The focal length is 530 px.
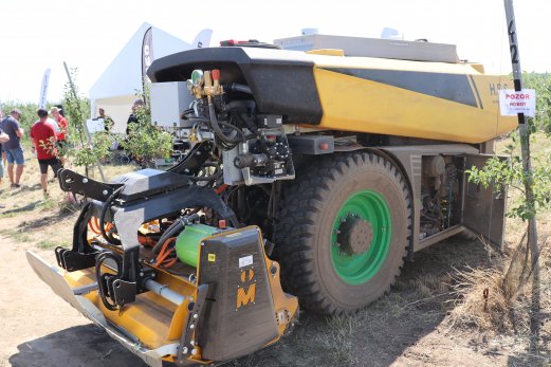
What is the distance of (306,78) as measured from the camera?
361cm

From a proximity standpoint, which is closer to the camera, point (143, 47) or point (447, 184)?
point (447, 184)

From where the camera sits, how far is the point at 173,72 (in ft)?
13.7

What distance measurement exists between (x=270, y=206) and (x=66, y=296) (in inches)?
61.3

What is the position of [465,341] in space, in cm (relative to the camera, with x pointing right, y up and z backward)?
(136, -112, -371)

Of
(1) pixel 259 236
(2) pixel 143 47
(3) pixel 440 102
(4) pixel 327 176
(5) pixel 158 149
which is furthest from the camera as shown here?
(2) pixel 143 47

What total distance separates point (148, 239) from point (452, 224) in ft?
10.3

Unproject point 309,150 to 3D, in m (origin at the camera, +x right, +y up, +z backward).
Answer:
(0.24, 0.24, -3.79)

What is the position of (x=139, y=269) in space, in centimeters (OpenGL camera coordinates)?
(-91, -57, -350)

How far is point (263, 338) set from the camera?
3208 mm

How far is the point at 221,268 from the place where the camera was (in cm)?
298

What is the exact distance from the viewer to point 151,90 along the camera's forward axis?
13.4ft

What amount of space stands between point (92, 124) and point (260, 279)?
14.1m

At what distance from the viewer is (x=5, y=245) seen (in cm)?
705

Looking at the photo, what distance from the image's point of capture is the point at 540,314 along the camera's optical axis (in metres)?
3.90

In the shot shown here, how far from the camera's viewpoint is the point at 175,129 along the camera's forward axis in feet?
13.5

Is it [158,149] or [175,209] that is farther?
[158,149]

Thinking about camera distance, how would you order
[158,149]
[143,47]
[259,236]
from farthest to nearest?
[143,47] → [158,149] → [259,236]

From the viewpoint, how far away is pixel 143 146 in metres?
8.62

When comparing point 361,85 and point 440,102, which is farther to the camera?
point 440,102

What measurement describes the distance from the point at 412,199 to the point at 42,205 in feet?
22.6

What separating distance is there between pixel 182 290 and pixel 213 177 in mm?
877

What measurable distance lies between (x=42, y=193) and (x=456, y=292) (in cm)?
853
